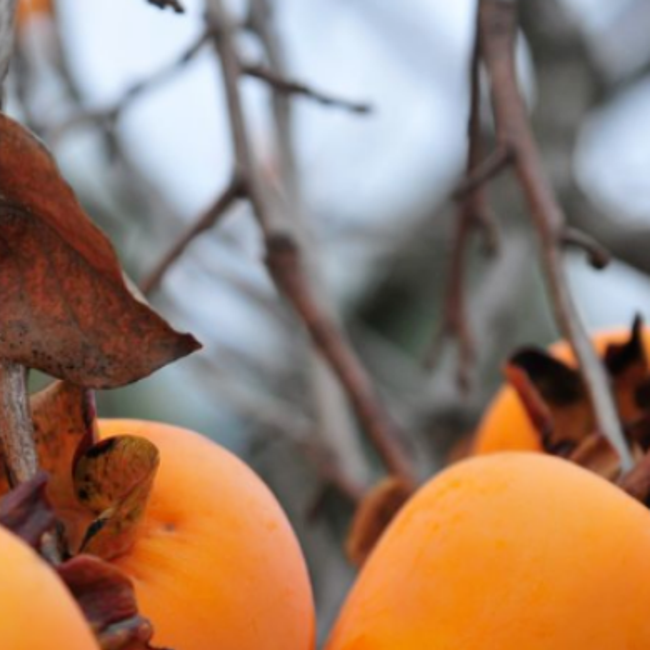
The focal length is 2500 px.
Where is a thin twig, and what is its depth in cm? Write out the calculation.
Pixel: (465, 230)
Edge pixels: (462, 390), (479, 40)
Apparent size = √((479 − 462)² + (390 − 40)²) = 350 px
True size ≈ 8.4 cm
Distance = focal length × true size / apparent size = 2500 × 8.4 / 350 = 60.0 cm
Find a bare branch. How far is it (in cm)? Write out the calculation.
Pixel: (302, 89)
Edge pixels: (242, 67), (370, 112)
Apparent size = √((370 − 242)² + (112 − 67)²) = 136 px
True size ≈ 3.0 cm
Distance = focal length × true size / apparent size = 2500 × 3.0 / 136 = 55.1 cm
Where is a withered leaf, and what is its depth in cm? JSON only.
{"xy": [24, 247], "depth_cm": 37.0}
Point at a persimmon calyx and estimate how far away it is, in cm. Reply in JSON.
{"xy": [79, 515], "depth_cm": 39.1}
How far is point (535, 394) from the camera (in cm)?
47.0
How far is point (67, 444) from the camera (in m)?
0.392
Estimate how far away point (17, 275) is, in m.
0.370
